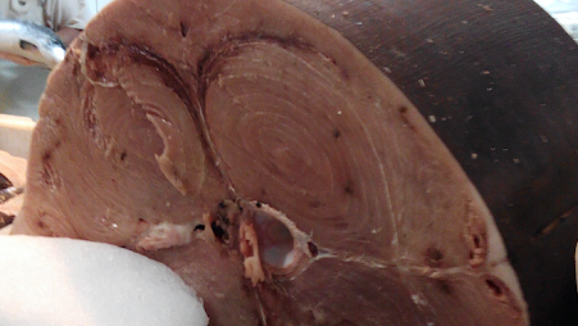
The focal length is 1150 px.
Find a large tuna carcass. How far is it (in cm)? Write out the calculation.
Location: (342, 189)
Endpoints: (66, 60), (573, 302)
Apparent span = √((573 - 66)² + (302 - 60)²) = 562 px
Real span ≈ 58.0 cm
Depth = focal length · real span / apparent span = 1150 · 58.0 / 562 = 118.7 cm
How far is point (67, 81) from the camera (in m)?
1.286
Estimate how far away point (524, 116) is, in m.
1.192
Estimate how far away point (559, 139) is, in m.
1.227
